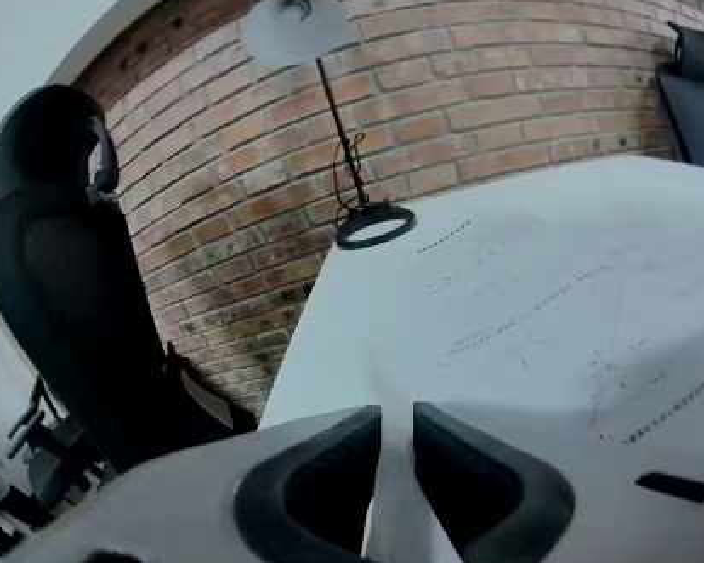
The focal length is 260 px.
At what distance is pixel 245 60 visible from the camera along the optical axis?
18.10 inches

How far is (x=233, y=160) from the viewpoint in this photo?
1.845ft

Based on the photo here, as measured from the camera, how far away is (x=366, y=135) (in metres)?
0.516

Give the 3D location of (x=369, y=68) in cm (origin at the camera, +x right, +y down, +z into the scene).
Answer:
(2.2, -45.1, 45.4)

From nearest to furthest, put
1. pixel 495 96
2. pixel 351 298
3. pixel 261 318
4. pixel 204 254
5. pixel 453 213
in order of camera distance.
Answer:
pixel 351 298
pixel 453 213
pixel 495 96
pixel 204 254
pixel 261 318

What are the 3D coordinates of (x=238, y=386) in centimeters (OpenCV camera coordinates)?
(-42.8, 38.8, 90.5)

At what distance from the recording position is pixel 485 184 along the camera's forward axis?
51.3 cm

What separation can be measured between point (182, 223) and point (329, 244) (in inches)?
15.88

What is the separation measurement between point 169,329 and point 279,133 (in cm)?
72.6

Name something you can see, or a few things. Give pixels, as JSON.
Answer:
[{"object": "open pages", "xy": [601, 307]}]

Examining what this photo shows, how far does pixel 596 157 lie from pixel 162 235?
120.6 cm

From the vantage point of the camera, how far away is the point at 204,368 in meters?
0.874

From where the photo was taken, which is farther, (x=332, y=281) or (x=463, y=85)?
(x=463, y=85)

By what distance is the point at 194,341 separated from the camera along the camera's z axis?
81.9 cm

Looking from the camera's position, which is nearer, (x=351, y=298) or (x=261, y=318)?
(x=351, y=298)

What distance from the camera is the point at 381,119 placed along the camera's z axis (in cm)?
49.8

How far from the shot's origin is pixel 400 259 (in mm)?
310

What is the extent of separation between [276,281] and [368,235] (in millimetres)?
348
